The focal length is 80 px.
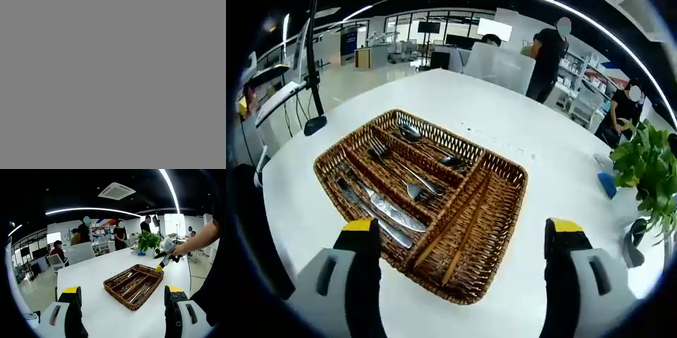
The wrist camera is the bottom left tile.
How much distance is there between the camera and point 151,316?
0.22 metres

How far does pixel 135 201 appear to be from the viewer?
310.8 cm

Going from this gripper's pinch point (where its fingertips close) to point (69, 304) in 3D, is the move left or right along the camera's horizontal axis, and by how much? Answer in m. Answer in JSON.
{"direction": "left", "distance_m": 0.054}

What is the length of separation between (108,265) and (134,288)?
1.571ft

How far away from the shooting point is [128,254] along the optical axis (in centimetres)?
114.0

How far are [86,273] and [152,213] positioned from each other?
5.78 meters

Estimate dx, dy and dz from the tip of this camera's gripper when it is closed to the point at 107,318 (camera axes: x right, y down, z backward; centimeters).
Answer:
(-5.2, 22.2, -11.1)

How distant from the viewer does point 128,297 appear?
1.135ft

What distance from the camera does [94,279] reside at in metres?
0.54

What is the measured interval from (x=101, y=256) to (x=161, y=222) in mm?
5327

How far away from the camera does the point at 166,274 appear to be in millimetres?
502

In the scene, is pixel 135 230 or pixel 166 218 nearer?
pixel 166 218

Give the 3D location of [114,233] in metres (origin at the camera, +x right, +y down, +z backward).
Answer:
(-0.193, -0.702, -2.242)

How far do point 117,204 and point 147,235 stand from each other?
3.68 metres

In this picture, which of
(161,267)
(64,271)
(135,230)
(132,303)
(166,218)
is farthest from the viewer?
(135,230)

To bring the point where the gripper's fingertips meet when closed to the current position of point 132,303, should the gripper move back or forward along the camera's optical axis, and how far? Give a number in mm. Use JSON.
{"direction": "forward", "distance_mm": 183}

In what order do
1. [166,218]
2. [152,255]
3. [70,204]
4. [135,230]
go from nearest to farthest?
[152,255] < [70,204] < [166,218] < [135,230]

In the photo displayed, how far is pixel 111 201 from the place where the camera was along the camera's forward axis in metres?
2.96

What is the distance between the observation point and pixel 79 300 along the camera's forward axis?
0.08m

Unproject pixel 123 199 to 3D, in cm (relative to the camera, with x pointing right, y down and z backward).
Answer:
(16.1, -274.5, -289.7)

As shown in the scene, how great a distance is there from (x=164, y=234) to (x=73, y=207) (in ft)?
19.24

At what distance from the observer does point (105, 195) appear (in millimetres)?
1870

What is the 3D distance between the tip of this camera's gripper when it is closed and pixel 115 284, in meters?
0.36

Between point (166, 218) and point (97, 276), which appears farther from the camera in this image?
point (166, 218)

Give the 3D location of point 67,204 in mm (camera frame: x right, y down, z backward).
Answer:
(-2297, -2241, -1996)

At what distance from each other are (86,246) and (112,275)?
755 millimetres

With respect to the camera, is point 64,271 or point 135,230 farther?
point 135,230
